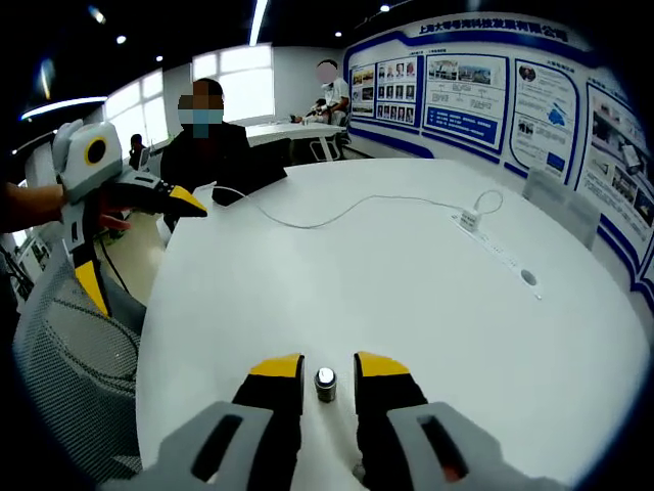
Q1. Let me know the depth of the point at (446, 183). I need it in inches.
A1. 23.6 in.

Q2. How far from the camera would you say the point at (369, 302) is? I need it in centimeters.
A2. 24.7 cm.

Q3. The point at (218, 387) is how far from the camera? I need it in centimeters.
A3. 15.7 cm.

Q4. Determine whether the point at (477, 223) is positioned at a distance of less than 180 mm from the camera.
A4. No.

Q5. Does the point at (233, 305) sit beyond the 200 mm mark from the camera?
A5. Yes.

